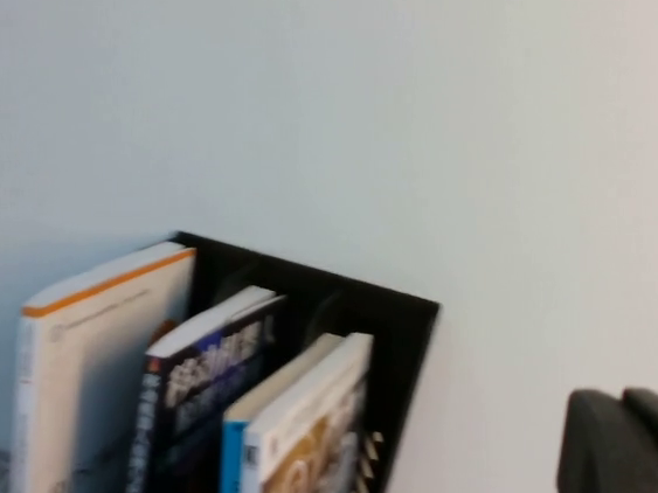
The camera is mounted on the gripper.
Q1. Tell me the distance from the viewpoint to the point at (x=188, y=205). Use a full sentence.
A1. The camera is separated from the point at (x=188, y=205) by 662 mm.

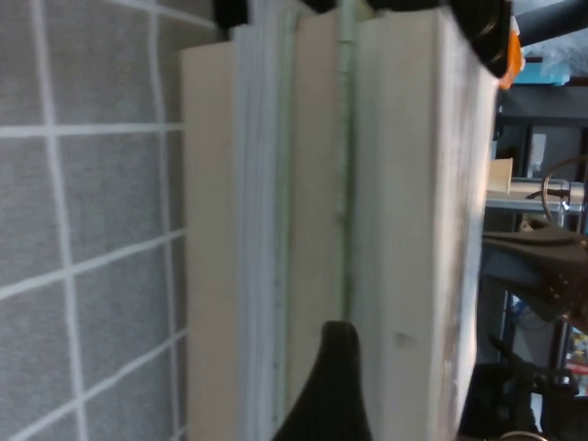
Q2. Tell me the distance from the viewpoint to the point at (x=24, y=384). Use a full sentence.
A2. The camera is separated from the point at (x=24, y=384) by 147 mm.

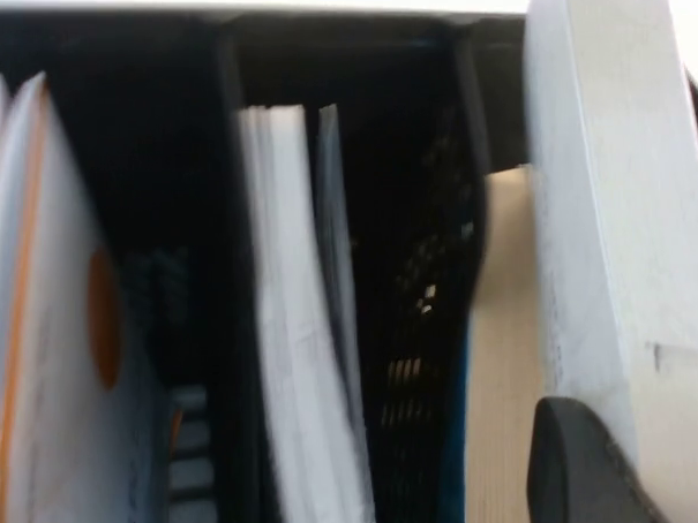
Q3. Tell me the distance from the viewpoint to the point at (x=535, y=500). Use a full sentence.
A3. The camera is separated from the point at (x=535, y=500) by 108 mm.

